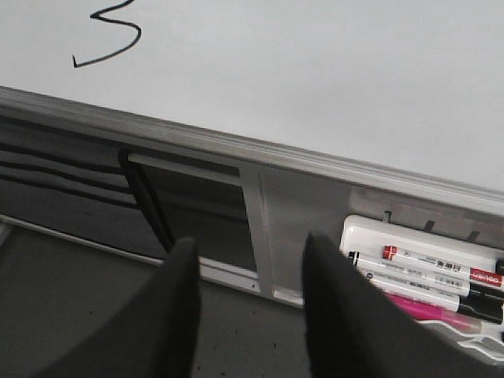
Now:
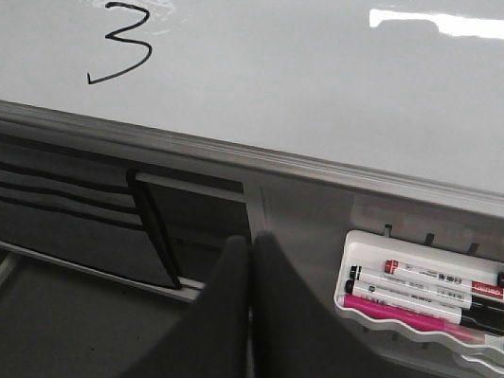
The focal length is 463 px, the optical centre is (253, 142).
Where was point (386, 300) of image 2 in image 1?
[383, 287]
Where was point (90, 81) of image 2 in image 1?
[76, 65]
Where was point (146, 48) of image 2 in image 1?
[135, 30]
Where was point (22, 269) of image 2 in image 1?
[18, 234]
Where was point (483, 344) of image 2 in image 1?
[479, 333]
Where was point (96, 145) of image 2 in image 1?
[85, 129]
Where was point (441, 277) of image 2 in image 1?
[440, 263]
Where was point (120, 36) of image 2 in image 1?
[107, 16]
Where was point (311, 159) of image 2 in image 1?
[311, 152]
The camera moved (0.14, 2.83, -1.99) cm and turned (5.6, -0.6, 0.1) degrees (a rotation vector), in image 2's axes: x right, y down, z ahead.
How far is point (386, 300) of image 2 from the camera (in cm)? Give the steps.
Match in image 1: (383, 287)
Lens distortion: small
With the camera's turn undone = (383, 287) rotated by (-5.6, 0.6, -0.1) degrees = (393, 339)
Parallax in y = 339 - 300 = 39 px
Pixels from centre = 339 - 142 = 197 px
Depth = (focal length * move down - pixels from centre * move ahead) / parallax = (463 * 2.83 - 197 * (-1.99)) / 39 = (1310.29 - (-392.03)) / 39 = 1702.32 / 39 = 43.6 cm
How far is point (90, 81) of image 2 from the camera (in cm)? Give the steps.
Match in image 1: (76, 65)
Lens distortion: small
With the camera's turn undone = (76, 65) rotated by (-5.6, 0.6, -0.1) degrees = (83, 111)
Parallax in y = 111 - 81 = 30 px
Pixels from centre = 111 - 142 = -31 px
Depth = (focal length * move down - pixels from centre * move ahead) / parallax = (463 * 2.83 - (-31) * (-1.99)) / 30 = (1310.29 - 61.69) / 30 = 1248.6 / 30 = 41.6 cm
